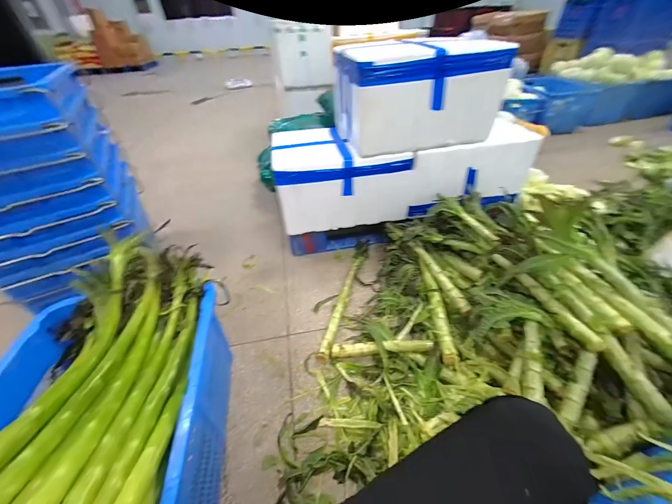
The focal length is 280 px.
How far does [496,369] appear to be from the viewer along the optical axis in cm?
83.8

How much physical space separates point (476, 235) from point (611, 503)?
2.381 ft

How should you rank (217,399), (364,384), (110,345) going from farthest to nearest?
(364,384) → (217,399) → (110,345)

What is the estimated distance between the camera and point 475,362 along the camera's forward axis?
88.5cm

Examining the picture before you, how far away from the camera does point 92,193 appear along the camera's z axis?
0.954 m

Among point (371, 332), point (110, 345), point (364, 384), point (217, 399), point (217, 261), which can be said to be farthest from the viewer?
point (217, 261)

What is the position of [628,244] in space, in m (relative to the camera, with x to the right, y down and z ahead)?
(1.321, -0.033, 1.272)

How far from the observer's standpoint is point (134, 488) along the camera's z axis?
1.441 ft

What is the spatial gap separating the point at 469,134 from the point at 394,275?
675 mm

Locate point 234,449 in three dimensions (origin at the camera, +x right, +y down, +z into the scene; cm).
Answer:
(-29.5, 57.3, 82.1)

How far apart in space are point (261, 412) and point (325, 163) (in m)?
0.933

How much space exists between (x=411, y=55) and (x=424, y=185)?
24.63 inches

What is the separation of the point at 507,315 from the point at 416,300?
11.25 inches

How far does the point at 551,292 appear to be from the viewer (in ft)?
2.650

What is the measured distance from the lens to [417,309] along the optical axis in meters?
1.035

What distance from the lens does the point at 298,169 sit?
1175mm

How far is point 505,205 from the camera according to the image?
3.214 ft

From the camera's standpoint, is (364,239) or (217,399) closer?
(217,399)

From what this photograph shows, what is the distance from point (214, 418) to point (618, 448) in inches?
37.43

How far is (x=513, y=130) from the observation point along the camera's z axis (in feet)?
4.243

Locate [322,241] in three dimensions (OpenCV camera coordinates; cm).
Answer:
(-7.0, -5.6, 144.3)

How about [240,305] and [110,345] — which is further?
[240,305]

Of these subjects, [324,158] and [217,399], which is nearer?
[217,399]
